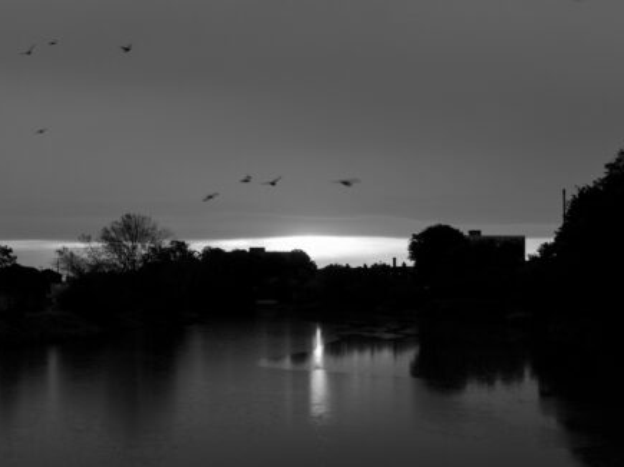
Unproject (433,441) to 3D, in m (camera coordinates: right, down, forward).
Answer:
(3.76, 6.44, 28.28)

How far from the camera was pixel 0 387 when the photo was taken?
140 ft

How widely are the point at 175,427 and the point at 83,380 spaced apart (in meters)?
16.1

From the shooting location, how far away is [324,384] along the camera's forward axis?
144ft

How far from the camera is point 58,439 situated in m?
28.8

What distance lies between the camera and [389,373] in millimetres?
49761

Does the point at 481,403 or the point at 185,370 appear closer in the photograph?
the point at 481,403

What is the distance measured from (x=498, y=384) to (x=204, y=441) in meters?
20.1

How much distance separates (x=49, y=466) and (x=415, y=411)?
14859 mm

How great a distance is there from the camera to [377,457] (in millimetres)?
26089

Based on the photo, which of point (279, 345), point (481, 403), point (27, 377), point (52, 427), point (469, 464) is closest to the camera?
point (469, 464)

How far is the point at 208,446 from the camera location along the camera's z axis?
1083 inches

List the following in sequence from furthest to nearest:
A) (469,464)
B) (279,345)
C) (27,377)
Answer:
(279,345) → (27,377) → (469,464)

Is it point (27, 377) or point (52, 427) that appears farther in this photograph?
point (27, 377)

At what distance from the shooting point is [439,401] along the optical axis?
37578mm

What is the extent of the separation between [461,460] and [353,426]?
6346mm

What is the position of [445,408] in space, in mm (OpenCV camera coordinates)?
(5164, 6804, 35454)

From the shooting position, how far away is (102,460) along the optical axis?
25434 millimetres

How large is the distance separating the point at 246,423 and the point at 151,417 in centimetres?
387

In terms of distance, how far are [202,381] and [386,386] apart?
9.09 meters

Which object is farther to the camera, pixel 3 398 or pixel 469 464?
pixel 3 398

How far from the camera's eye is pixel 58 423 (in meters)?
32.0

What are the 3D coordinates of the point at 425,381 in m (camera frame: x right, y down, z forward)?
(5.58, 7.31, 45.13)
